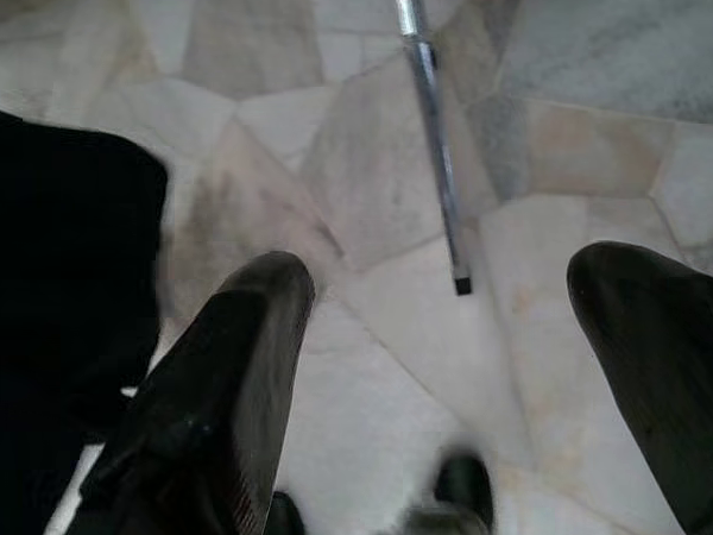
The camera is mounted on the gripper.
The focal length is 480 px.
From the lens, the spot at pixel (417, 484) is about 637 millimeters away.
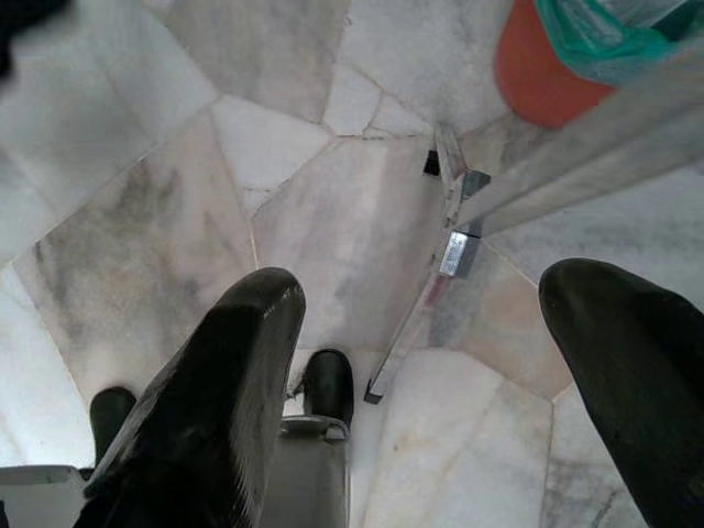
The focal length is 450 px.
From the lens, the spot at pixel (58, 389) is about 630 millimeters away.
